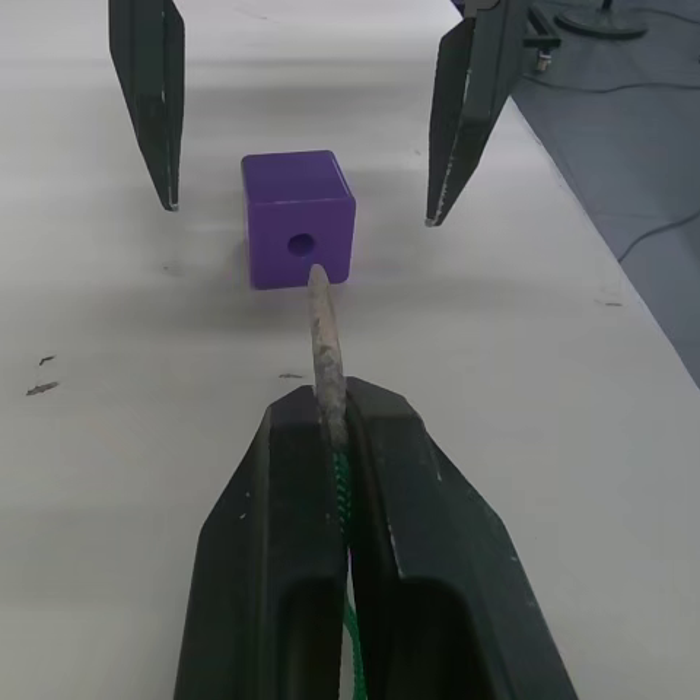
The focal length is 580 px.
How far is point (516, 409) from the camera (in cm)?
13.9
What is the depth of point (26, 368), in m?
0.148
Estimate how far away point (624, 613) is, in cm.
10.5
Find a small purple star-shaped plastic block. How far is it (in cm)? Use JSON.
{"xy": [299, 197], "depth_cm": 15.2}
